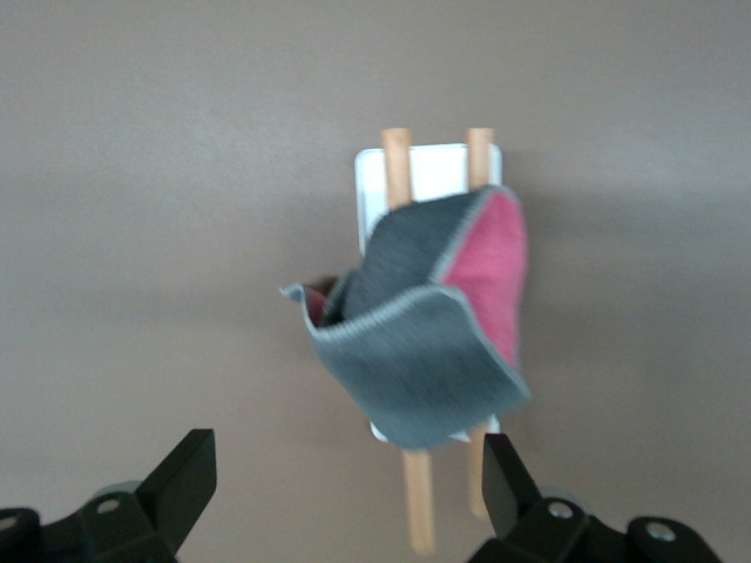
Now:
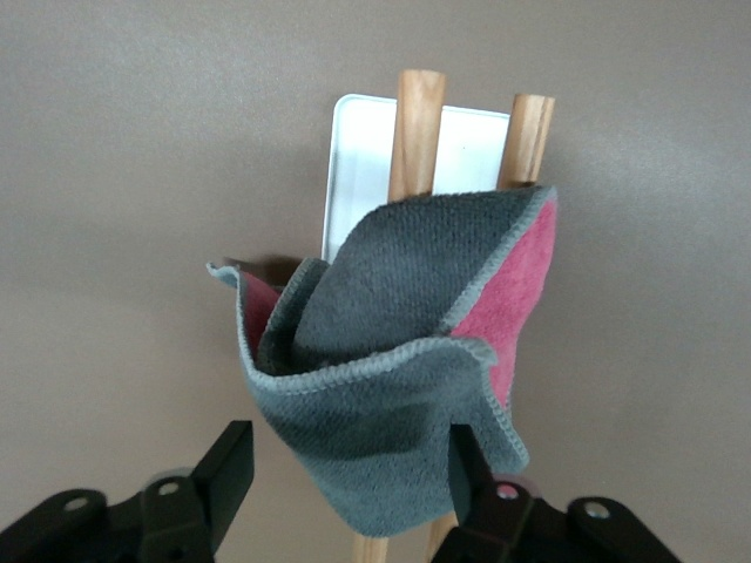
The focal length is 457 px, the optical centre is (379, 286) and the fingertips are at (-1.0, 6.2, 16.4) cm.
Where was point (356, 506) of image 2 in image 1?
[396, 424]
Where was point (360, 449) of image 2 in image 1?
[389, 376]
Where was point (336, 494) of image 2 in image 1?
[380, 415]
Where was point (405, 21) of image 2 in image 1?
[398, 92]
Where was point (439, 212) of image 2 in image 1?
[417, 212]
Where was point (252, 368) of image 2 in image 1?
[314, 331]
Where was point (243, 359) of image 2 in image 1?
[308, 328]
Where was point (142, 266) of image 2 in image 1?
[234, 300]
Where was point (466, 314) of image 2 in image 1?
[446, 274]
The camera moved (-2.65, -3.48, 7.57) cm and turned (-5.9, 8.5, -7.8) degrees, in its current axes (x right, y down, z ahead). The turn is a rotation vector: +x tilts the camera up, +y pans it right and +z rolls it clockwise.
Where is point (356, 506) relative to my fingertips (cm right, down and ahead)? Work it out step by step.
Same point in image 1: (396, 424)
Lens distortion: small
With the camera's turn undone = (396, 424) rotated by (5.9, -8.5, 7.8) degrees = (313, 371)
Shift in y = 371 - 506 = -135 px
Pixels from centre = 371 - 286 = 85 px
Depth = (focal length · move down - pixels from centre · move ahead) / shift = (457 · (-3.48) - 85 · 7.57) / (-135) = (-1590.36 - 643.45) / (-135) = -2233.81 / (-135) = 16.5 cm
Right of the camera = (x - centre x) · depth / focal length = (356 - 379) · 16.5 / 457 = -0.8 cm
Down from the camera = (y - centre y) · depth / focal length = (506 - 286) · 16.5 / 457 = 7.9 cm
Offset = (right, down, depth) - fingertips = (-0.8, 7.9, 16.5) - (-1.0, 6.2, 16.4) = (0.2, 1.7, 0.1) cm
Between the fingers? maybe
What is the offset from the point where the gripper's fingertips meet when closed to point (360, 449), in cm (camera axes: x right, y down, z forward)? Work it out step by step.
Same point in image 1: (389, 376)
Lens distortion: small
With the camera's turn undone = (389, 376) rotated by (5.9, -8.5, 7.8) degrees = (312, 325)
Shift in y = 325 - 449 = -124 px
Pixels from centre = 325 - 286 = 39 px
Depth = (focal length · move down - pixels from centre · move ahead) / shift = (457 · (-3.48) - 39 · 7.57) / (-124) = (-1590.36 - 295.23) / (-124) = -1885.59 / (-124) = 15.2 cm
Right of the camera = (x - centre x) · depth / focal length = (360 - 379) · 15.2 / 457 = -0.6 cm
Down from the camera = (y - centre y) · depth / focal length = (449 - 286) · 15.2 / 457 = 5.4 cm
Offset = (right, down, depth) - fingertips = (-0.6, 5.4, 15.2) - (-1.0, 6.2, 16.4) = (0.4, -0.8, -1.2) cm
Between the fingers? yes
